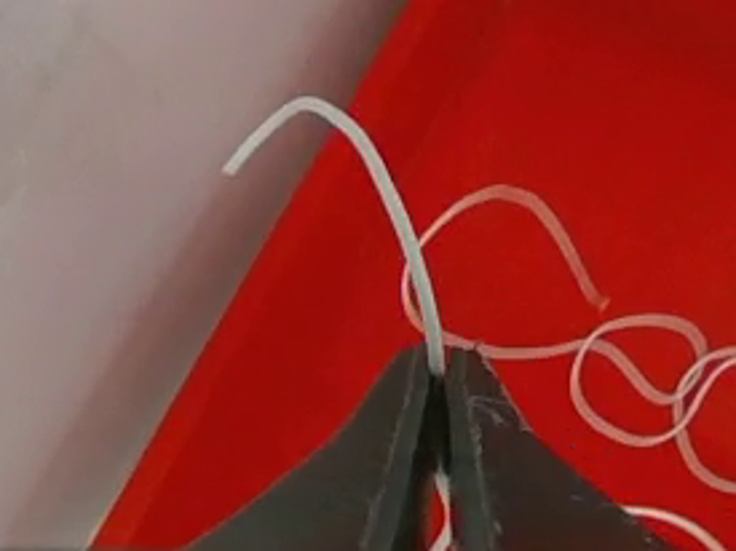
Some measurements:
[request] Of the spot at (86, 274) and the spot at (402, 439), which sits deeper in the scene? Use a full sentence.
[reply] Of the pair the spot at (86, 274) and the spot at (402, 439), the one farther out is the spot at (86, 274).
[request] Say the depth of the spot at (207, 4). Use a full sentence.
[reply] From where the picture was taken, the spot at (207, 4) is about 15.9 in away.
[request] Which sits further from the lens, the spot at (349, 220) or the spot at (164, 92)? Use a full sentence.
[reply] Between the spot at (349, 220) and the spot at (164, 92), the one that lies farther from the camera is the spot at (349, 220).
